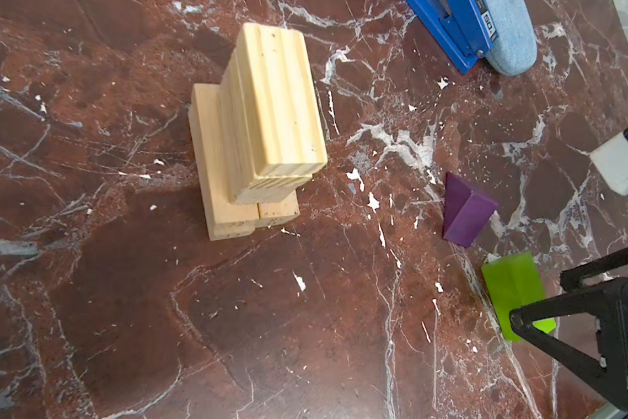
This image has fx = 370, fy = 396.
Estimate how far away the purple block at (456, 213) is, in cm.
27.4
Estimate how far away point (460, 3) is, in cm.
31.9
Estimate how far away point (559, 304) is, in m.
0.229
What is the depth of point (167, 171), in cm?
21.9
